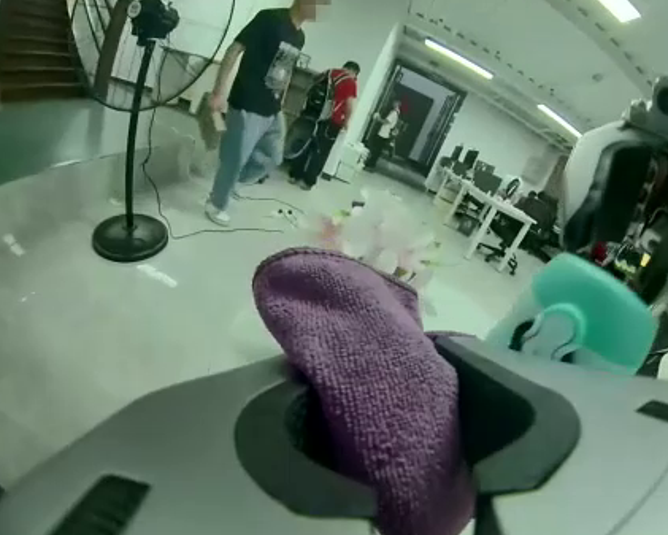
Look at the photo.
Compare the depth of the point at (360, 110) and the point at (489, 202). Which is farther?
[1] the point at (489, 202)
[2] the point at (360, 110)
[2] the point at (360, 110)
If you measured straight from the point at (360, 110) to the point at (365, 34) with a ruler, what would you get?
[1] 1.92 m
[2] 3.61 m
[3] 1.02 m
[3] 1.02 m
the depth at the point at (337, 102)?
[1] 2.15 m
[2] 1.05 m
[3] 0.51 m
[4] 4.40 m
[1] 2.15 m
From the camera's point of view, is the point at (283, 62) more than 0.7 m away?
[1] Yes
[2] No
[1] Yes
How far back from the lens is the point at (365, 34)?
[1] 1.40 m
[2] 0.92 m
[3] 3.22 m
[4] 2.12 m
[4] 2.12 m
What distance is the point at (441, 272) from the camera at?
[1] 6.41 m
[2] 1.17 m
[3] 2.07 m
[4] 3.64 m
[3] 2.07 m
